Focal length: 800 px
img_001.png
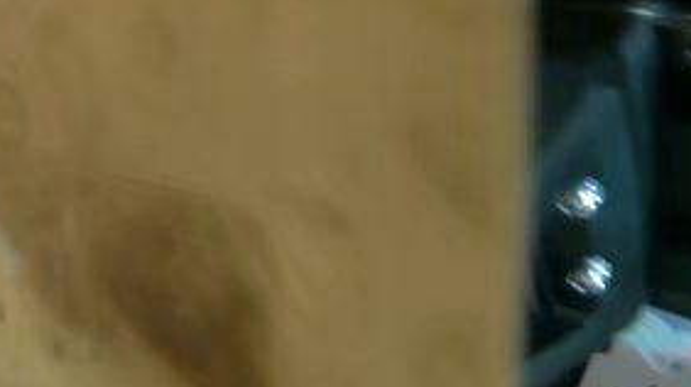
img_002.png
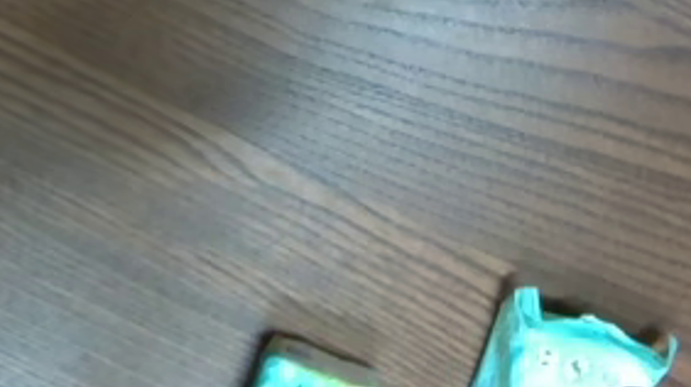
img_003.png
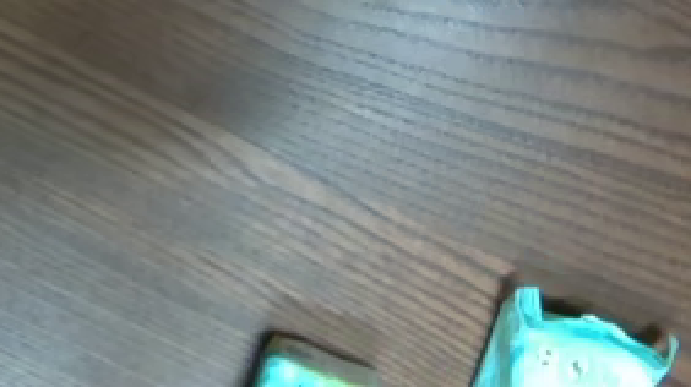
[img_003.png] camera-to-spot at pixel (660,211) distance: 37 cm
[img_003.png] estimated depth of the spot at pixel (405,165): 35 cm
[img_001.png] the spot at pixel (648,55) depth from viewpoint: 14 cm
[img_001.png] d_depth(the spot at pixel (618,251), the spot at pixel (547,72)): 2 cm
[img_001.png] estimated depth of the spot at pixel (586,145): 13 cm
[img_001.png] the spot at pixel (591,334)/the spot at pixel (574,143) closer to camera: the spot at pixel (574,143)
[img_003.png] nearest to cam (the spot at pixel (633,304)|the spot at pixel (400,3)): the spot at pixel (400,3)
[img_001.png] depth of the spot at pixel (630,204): 15 cm
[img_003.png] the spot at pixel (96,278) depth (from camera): 34 cm
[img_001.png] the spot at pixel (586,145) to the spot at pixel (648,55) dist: 2 cm
